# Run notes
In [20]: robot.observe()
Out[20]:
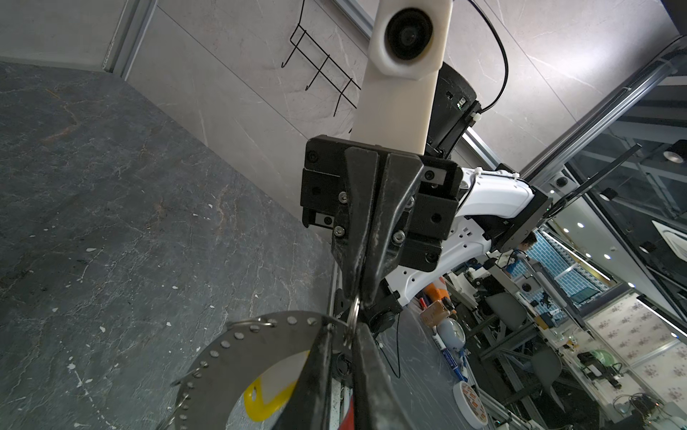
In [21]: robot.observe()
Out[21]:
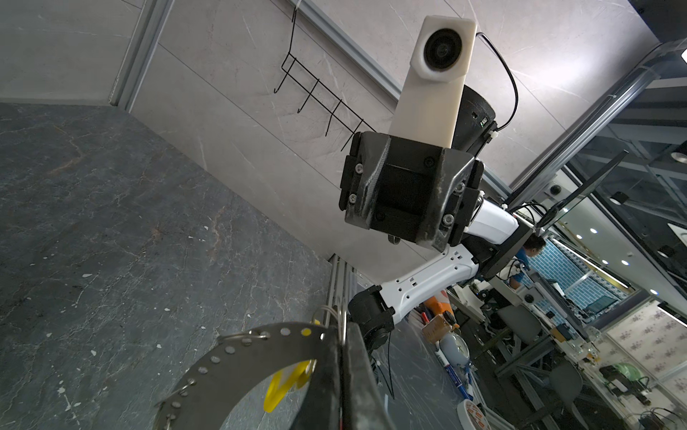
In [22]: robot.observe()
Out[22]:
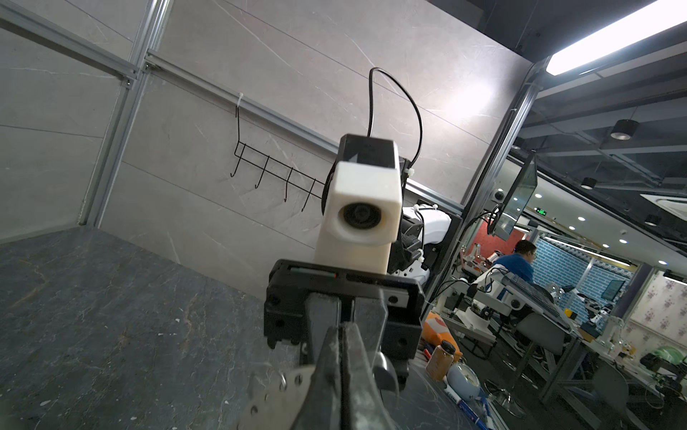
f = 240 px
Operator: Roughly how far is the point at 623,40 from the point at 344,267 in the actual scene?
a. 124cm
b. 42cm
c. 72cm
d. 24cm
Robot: c
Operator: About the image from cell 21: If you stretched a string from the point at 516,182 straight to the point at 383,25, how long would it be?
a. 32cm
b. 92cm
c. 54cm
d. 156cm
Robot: c
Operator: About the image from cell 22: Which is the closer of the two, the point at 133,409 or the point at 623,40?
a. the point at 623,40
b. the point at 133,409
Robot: b
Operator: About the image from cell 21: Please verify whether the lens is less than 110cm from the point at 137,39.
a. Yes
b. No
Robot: a
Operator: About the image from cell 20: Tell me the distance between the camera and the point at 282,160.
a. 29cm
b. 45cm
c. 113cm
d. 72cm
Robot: d
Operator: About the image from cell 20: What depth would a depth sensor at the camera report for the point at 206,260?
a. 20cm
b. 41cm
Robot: b
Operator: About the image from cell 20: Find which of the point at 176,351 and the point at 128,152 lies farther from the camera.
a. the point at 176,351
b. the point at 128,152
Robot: b
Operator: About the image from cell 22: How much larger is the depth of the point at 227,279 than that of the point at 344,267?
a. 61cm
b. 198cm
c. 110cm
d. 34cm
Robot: a
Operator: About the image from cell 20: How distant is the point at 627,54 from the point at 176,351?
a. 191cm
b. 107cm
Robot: b
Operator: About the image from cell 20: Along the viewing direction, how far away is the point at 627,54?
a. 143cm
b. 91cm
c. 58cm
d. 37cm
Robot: c
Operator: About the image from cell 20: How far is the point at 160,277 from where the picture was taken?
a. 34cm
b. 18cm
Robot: a
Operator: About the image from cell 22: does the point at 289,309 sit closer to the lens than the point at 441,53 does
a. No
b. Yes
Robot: b
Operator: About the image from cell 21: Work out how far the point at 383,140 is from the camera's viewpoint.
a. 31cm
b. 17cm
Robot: b
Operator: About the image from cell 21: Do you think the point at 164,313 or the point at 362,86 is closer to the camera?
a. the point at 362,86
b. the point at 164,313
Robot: b
